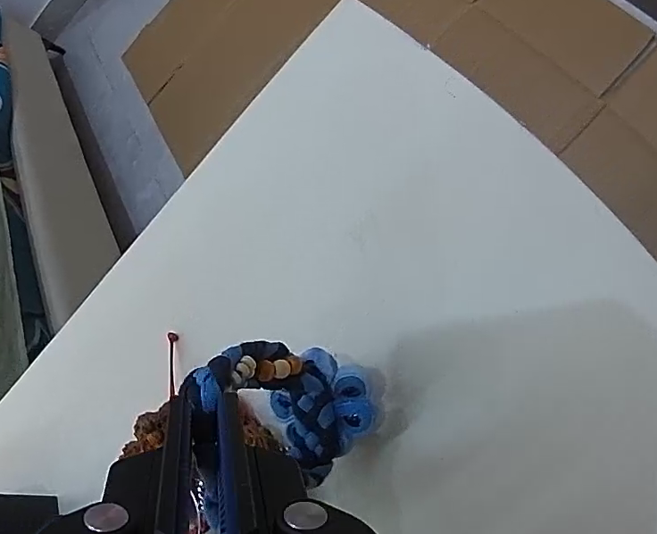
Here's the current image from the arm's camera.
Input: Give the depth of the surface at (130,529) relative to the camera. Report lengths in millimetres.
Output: Approx. 71 millimetres.
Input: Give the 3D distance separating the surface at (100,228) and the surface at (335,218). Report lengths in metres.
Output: Approx. 0.752 metres.
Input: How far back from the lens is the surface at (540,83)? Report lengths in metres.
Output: Approx. 0.664 metres.
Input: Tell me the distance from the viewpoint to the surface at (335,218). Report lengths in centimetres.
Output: Approx. 22.1 centimetres.
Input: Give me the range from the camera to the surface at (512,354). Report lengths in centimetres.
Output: Approx. 17.0 centimetres.
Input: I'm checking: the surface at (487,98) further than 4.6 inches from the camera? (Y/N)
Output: Y.
